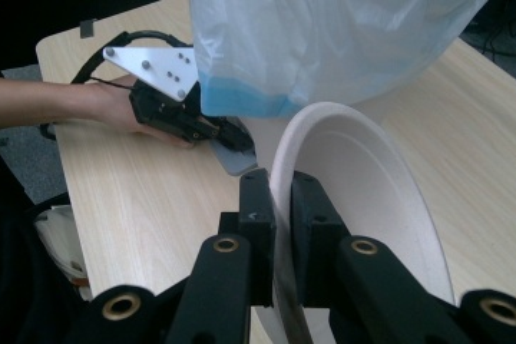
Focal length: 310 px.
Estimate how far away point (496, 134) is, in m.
0.385
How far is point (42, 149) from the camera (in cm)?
121.9
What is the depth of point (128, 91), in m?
0.331
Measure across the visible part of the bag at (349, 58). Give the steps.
Actual size ≈ 16.8 cm
Edges: (197, 58), (436, 58)
Size in pixels = 436 - 197 = 239 px
